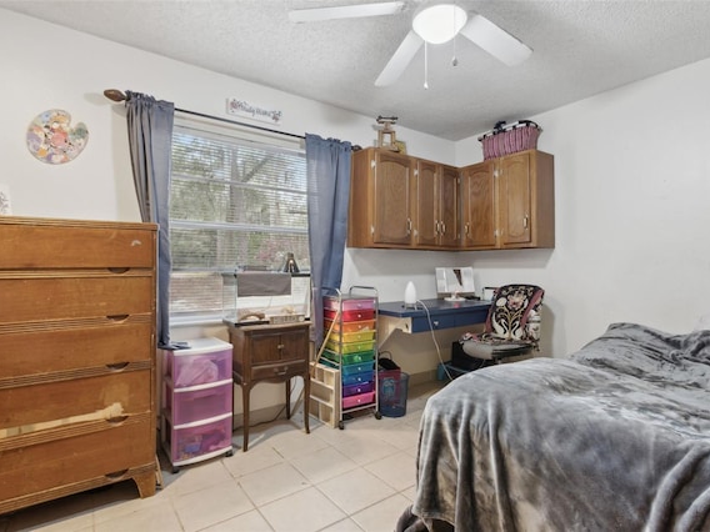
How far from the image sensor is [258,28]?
2223 mm

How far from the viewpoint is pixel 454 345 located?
152 inches

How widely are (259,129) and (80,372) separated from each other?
6.52 ft

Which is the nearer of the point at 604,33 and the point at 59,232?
the point at 59,232

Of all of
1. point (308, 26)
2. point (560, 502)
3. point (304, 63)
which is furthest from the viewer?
point (304, 63)

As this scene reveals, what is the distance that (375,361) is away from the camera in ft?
9.86

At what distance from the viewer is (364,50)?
2.43 meters

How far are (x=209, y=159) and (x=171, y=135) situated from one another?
1.03ft

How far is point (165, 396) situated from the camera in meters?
2.42

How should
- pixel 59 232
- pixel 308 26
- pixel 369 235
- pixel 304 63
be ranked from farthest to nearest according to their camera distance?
pixel 369 235, pixel 304 63, pixel 308 26, pixel 59 232

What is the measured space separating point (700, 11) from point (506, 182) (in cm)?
161

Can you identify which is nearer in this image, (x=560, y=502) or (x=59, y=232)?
(x=560, y=502)

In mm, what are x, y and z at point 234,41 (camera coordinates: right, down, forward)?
(-745, -1386, 2367)

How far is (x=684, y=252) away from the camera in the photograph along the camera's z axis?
2.67 metres

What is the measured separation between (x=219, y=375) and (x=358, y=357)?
103 cm

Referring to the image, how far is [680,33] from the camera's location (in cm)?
227

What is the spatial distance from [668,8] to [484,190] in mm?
1804

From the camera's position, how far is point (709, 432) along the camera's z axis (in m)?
1.05

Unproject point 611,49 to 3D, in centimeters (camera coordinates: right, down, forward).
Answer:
(163, -138, 244)

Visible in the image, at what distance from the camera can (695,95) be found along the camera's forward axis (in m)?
2.62

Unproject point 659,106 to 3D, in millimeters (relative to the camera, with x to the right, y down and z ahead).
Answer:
(2201, -1152, 2781)

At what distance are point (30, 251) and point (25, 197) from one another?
2.24 feet
